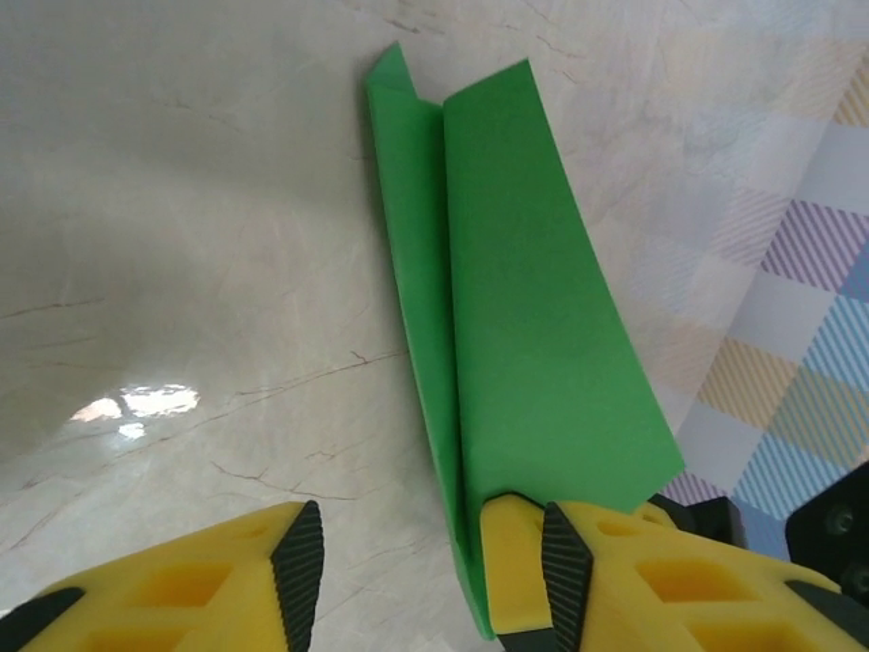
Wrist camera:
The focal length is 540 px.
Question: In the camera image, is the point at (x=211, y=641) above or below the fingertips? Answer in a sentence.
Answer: In the camera image, the point at (x=211, y=641) is below the fingertips.

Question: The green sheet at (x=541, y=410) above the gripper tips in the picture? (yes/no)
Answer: Yes.

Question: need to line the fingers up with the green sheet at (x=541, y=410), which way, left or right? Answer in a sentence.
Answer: In this image, the green sheet at (x=541, y=410) sits on the gripper's right.

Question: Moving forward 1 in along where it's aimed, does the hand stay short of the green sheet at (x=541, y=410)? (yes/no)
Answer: yes

